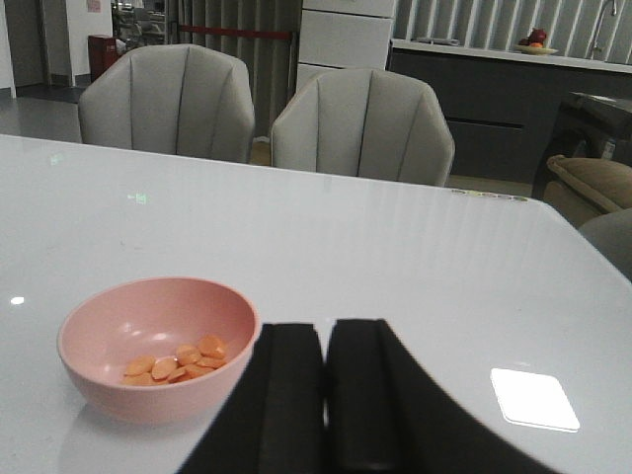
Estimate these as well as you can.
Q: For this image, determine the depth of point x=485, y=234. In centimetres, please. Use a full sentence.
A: The depth of point x=485, y=234 is 71.9 centimetres.
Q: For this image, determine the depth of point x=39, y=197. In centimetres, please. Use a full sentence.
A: The depth of point x=39, y=197 is 68.4 centimetres.
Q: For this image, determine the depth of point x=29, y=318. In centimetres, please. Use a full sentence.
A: The depth of point x=29, y=318 is 43.0 centimetres.
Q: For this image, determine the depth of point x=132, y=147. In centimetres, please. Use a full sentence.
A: The depth of point x=132, y=147 is 138.3 centimetres.
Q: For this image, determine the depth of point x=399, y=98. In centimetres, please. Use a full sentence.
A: The depth of point x=399, y=98 is 129.5 centimetres.
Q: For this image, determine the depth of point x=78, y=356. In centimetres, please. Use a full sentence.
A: The depth of point x=78, y=356 is 34.6 centimetres.
